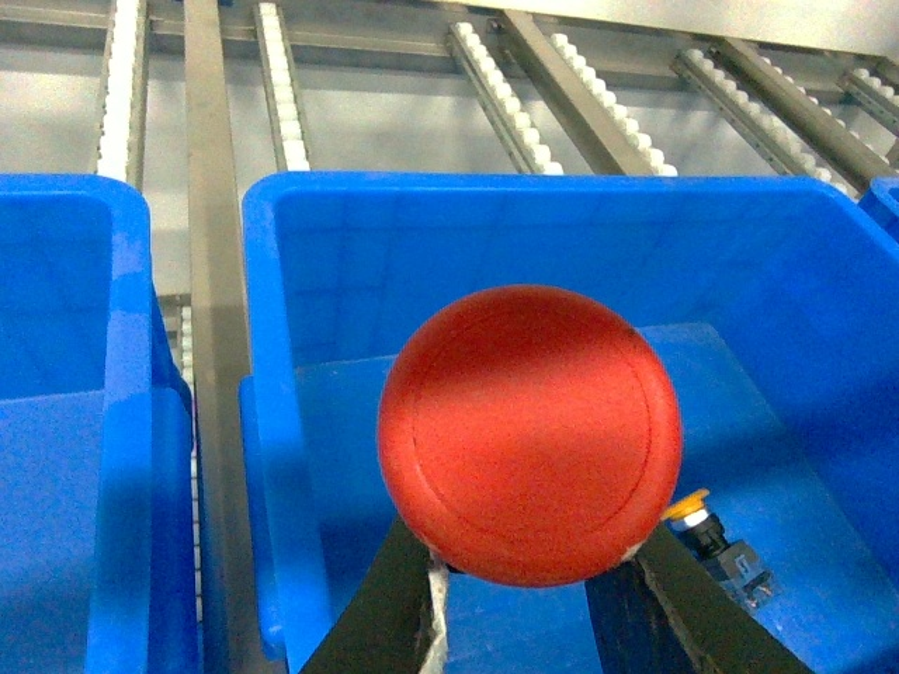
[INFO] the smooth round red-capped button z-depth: 6.7 cm
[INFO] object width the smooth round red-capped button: 3.6 cm
